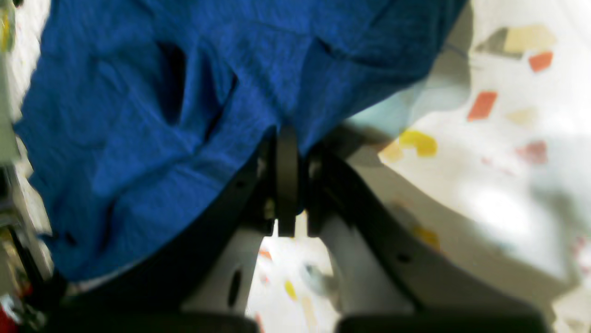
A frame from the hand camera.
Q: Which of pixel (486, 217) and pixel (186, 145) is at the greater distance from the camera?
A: pixel (186, 145)
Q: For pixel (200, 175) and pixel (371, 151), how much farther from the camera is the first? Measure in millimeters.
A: 50
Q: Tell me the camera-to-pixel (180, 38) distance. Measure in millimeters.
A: 135
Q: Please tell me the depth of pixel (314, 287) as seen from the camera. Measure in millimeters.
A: 130
